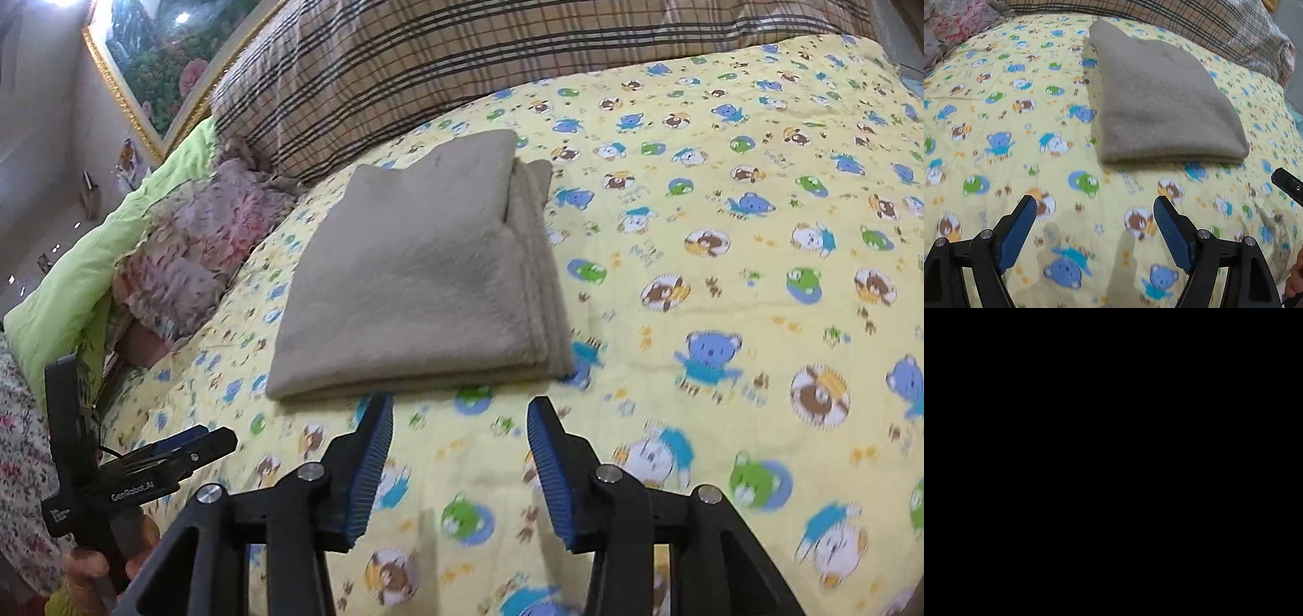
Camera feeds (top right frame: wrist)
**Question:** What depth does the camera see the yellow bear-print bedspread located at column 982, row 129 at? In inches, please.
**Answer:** 6.5

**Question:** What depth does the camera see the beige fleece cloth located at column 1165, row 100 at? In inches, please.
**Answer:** 7.6

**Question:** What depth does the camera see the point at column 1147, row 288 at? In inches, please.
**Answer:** 4.5

